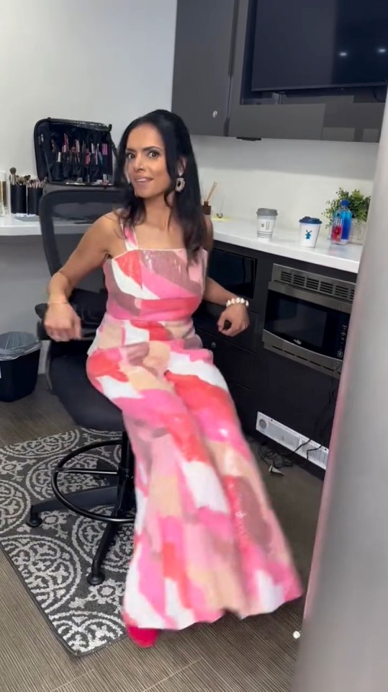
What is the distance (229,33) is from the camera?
2.28 metres

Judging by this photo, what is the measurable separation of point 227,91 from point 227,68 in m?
0.08

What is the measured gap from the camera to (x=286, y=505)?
1.90 meters

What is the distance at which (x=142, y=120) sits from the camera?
1.42 meters

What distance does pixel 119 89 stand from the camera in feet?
8.75

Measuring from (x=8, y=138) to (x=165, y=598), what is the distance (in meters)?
2.02

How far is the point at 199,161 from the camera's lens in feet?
9.43

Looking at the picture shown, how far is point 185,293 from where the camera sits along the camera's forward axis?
148cm

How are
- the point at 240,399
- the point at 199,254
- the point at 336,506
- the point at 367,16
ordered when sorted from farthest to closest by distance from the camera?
the point at 240,399 → the point at 367,16 → the point at 199,254 → the point at 336,506

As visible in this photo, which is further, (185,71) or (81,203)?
(185,71)

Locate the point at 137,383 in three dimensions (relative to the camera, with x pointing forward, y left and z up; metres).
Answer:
(1.35, 0.13, -0.09)

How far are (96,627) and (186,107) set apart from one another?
2.16 meters

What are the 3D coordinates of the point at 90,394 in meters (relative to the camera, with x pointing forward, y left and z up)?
(1.40, 0.26, -0.12)

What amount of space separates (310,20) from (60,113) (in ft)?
3.77

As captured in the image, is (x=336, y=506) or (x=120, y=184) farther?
(x=120, y=184)

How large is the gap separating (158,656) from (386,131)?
1.19 meters

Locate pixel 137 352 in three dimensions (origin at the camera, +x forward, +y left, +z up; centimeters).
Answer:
(143, 14, -2)

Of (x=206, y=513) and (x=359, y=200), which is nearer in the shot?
(x=206, y=513)

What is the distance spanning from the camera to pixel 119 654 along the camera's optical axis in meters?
1.29

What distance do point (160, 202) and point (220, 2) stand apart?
1319 mm

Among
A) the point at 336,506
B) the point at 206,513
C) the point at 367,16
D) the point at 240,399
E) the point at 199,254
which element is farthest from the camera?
the point at 240,399

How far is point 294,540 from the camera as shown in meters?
1.72

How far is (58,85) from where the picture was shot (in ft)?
8.21
